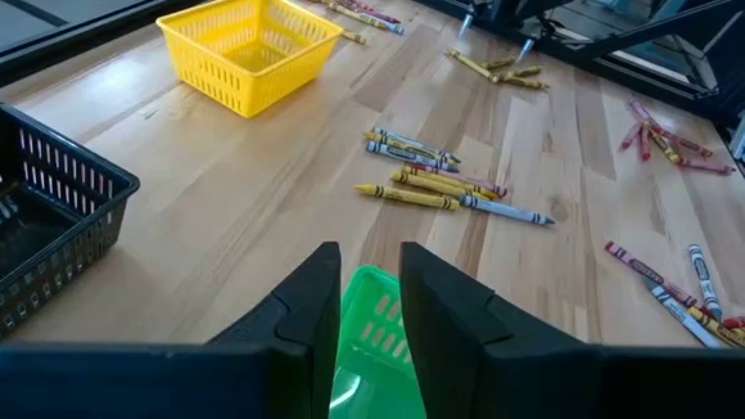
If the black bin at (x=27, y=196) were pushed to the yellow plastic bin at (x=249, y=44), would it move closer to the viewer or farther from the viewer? farther
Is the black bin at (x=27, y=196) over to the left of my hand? Yes
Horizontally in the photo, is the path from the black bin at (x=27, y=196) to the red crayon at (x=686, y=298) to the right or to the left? right
